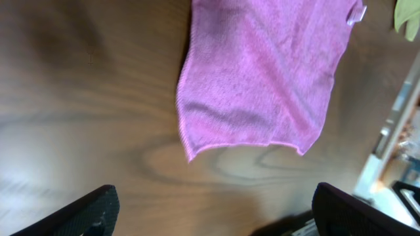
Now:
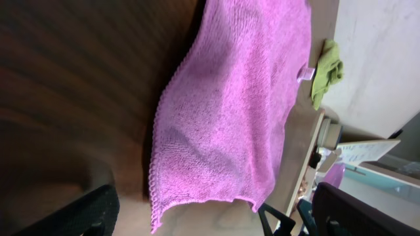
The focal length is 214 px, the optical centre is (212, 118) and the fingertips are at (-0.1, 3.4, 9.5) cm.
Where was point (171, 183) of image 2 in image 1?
[202, 134]
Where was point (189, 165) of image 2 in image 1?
[209, 122]
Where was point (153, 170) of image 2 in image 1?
[182, 127]
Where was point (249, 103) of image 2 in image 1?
[264, 69]
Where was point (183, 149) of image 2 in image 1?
[201, 113]
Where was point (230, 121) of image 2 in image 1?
[248, 86]
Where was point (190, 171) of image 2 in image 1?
[211, 126]
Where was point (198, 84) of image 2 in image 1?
[205, 70]
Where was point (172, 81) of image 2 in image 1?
[181, 77]
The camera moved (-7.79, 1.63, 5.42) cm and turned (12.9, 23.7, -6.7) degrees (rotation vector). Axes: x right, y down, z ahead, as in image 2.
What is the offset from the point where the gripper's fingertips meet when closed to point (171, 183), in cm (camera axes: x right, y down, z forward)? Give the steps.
In image 1: (202, 134)
Lens distortion: small
Without the rotation = (202, 134) rotated by (-12.9, -23.7, 6.7) degrees = (97, 182)
Parallax in x = 97 - 171 = -74 px
Pixels from centre = 97 - 212 = -115 px
Depth = (focal length * move right - pixels from centre * move ahead) / parallax = (214 * (-7.79) - (-115) * 5.42) / (-74) = (-1667.06 - (-623.3)) / (-74) = -1043.76 / (-74) = 14.1 cm
Right of the camera = (x - centre x) * depth / focal length = (171 - 212) * 14.1 / 214 = -2.7 cm
Down from the camera = (y - centre y) * depth / focal length = (183 - 118) * 14.1 / 214 = 4.3 cm
Offset = (right, down, depth) - fingertips = (-2.7, 4.3, 14.1) - (-0.1, 3.4, 9.5) = (-2.6, 0.9, 4.6) cm
Between the fingers? no
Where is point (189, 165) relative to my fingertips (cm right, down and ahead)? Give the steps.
In image 1: (209, 122)
Lens distortion: small
Without the rotation = (209, 122) rotated by (-12.9, -23.7, 6.7) degrees = (109, 169)
Parallax in x = 109 - 189 = -80 px
Pixels from centre = 109 - 212 = -103 px
Depth = (focal length * move right - pixels from centre * move ahead) / parallax = (214 * (-7.79) - (-103) * 5.42) / (-80) = (-1667.06 - (-558.26)) / (-80) = -1108.8 / (-80) = 13.9 cm
Right of the camera = (x - centre x) * depth / focal length = (189 - 212) * 13.9 / 214 = -1.5 cm
Down from the camera = (y - centre y) * depth / focal length = (165 - 118) * 13.9 / 214 = 3.1 cm
Offset = (right, down, depth) - fingertips = (-1.5, 3.1, 13.9) - (-0.1, 3.4, 9.5) = (-1.4, -0.3, 4.4) cm
Between the fingers? no
